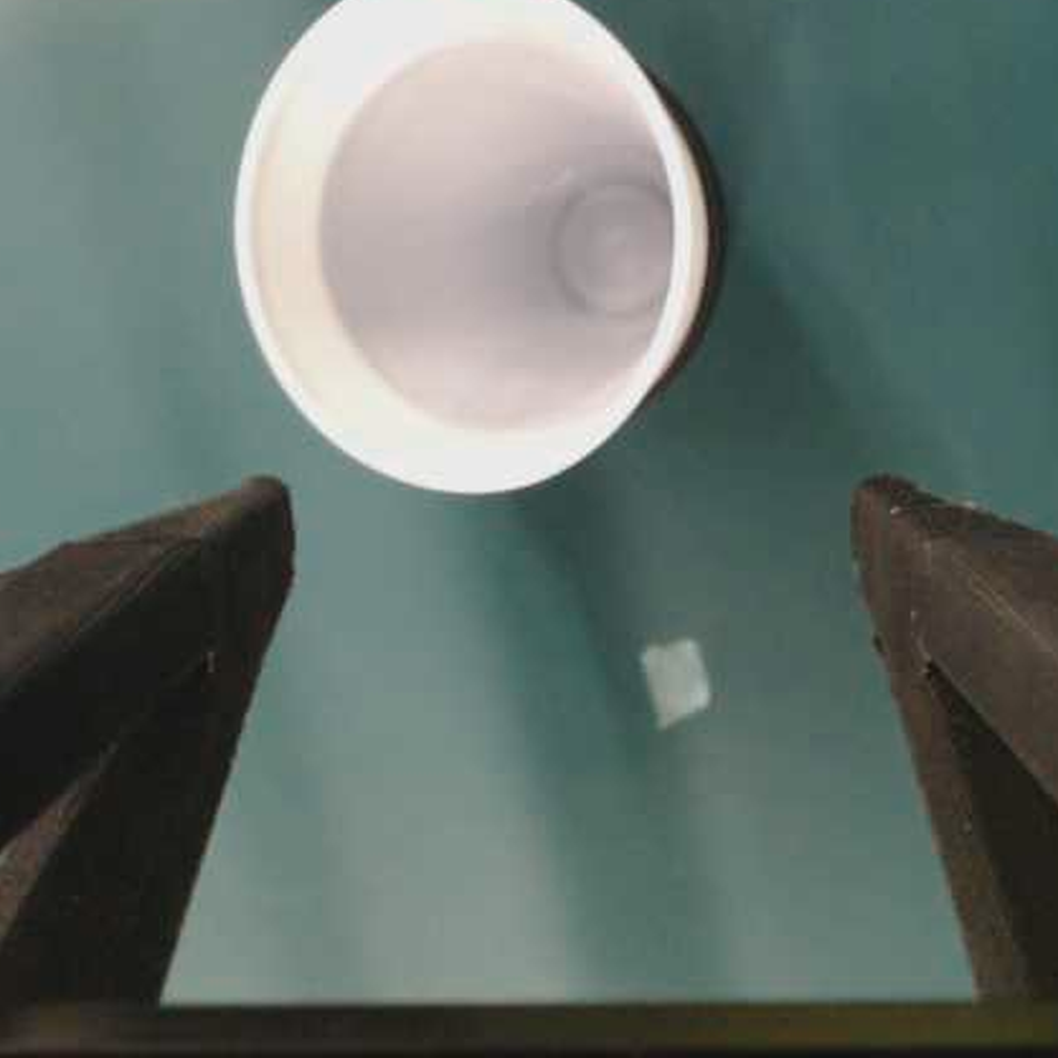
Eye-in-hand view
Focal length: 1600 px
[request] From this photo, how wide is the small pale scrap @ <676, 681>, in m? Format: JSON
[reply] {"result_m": 0.014}
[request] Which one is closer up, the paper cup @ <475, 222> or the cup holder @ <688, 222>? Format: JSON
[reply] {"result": "cup holder"}
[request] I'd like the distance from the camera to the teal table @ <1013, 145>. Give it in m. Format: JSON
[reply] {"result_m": 0.330}
